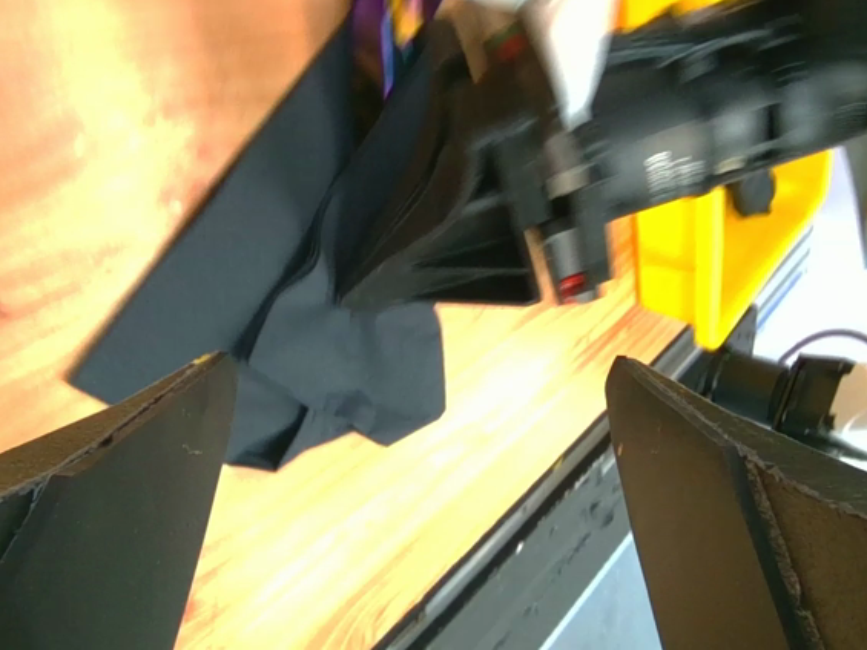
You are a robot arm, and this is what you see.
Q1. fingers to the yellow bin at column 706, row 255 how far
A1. 326 mm.

